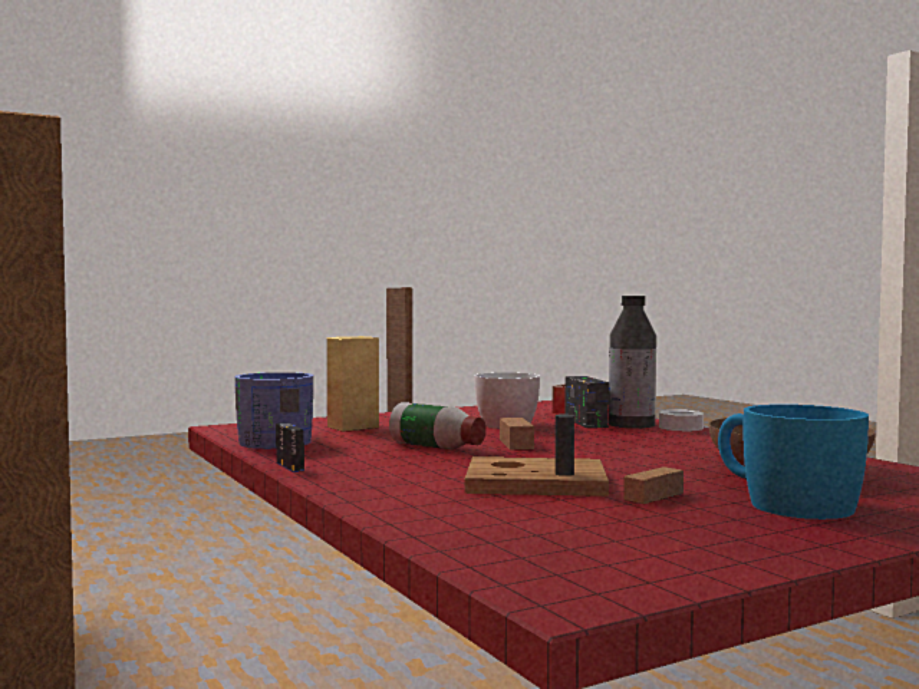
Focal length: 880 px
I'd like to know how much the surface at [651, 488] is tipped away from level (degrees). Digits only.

90

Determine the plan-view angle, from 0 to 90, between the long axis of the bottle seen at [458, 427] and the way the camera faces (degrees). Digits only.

55

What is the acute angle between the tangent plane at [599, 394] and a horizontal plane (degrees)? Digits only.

90

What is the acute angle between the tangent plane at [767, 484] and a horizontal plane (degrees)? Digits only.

81

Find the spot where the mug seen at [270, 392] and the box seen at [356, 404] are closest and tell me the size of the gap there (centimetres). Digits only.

4

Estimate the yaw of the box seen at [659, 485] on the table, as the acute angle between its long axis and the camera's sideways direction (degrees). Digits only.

42

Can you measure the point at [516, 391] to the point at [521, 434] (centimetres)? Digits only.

14

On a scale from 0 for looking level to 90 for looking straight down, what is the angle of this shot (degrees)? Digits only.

3

